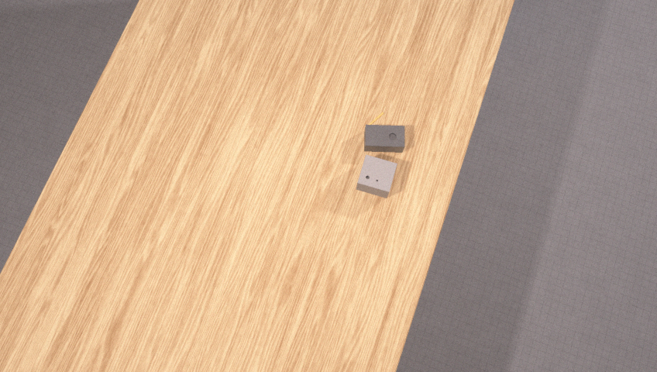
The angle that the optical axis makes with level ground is 76 deg.
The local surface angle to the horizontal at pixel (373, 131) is 0 deg.
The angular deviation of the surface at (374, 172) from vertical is 90 deg.
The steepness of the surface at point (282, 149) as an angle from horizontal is 0 deg.
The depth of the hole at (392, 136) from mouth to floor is 0.6 centimetres.
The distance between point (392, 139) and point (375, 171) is 8.4 centimetres.
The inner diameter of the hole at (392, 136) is 1.5 centimetres.
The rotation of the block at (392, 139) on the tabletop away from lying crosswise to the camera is 2 deg.
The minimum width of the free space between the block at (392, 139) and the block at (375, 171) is 2.3 centimetres.
